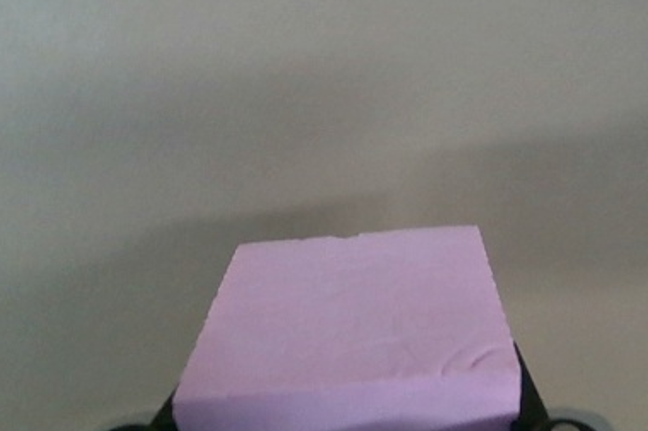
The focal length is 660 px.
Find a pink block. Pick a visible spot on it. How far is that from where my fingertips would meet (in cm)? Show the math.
Where the fingertips would meet: at (363, 365), depth ≈ 16.4 cm
Pink block: at (347, 396), depth ≈ 11.0 cm
Forward = object depth − fingertip depth = 11.0 − 16.4 = -5.4 cm
Right of the fingertips ≈ 0.1 cm
Down from the fingertips ≈ -1.5 cm
Distance = √(forward² + right² + down²) = √((-5.4)² + 0.1² + (-1.5)²) = 5.6 cm
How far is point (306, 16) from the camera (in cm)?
24.2
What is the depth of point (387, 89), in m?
0.250
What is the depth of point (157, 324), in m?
0.272
